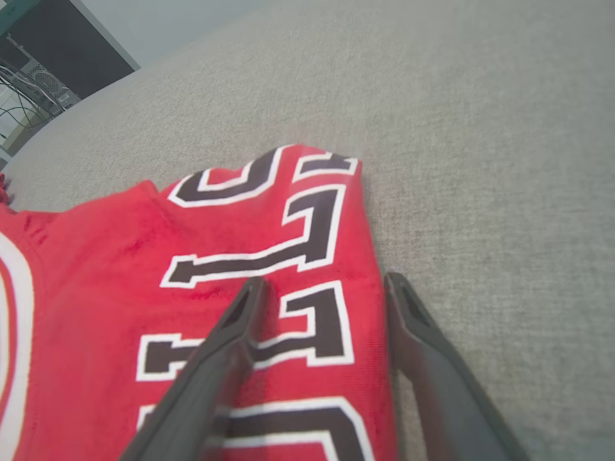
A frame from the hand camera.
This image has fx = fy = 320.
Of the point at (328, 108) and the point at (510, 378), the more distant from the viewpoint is the point at (328, 108).
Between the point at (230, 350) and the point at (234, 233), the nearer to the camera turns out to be the point at (230, 350).
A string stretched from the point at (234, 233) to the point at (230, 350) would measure 0.047 meters.
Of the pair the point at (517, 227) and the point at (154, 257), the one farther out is the point at (154, 257).
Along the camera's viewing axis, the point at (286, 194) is 0.108 meters out.
